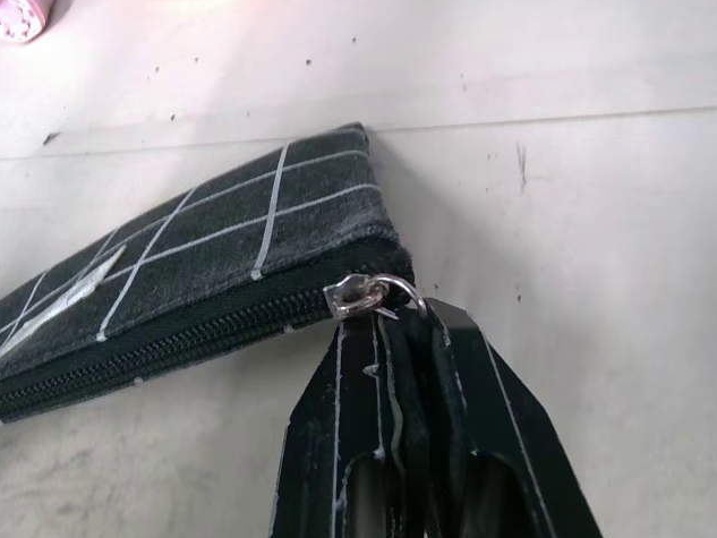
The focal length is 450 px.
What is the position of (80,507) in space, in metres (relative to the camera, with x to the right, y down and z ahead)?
(-0.106, 0.091, 0.167)

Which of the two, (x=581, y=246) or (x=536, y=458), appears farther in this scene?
(x=581, y=246)

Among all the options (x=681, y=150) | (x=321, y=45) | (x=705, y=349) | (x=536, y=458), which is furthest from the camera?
(x=321, y=45)

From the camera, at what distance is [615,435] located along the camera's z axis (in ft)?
0.39

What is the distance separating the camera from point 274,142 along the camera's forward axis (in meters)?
0.22

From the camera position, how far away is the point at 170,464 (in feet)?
0.53

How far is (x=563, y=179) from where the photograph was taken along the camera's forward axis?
0.517 feet

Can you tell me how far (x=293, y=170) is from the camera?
5.82 inches

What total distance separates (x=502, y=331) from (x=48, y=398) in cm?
14.2

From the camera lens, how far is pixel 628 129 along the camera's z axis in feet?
0.52

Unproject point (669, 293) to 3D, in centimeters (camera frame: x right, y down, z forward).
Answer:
(9.0, 0.7, 12.9)

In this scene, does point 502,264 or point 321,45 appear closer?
point 502,264

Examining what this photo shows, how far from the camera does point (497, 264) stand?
151 millimetres

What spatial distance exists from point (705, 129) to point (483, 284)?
0.298 feet

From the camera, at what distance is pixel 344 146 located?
15.2cm

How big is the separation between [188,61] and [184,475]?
244 millimetres

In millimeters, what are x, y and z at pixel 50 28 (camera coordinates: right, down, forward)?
(-260, -203, 370)

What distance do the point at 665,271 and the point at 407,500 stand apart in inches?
4.48

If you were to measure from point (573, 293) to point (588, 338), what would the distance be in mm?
14

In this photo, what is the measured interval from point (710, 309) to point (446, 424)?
0.351ft

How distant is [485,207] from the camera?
16.3 centimetres

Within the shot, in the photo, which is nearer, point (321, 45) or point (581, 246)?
point (581, 246)

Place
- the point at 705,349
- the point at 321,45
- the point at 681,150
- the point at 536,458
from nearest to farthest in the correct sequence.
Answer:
the point at 536,458 → the point at 705,349 → the point at 681,150 → the point at 321,45
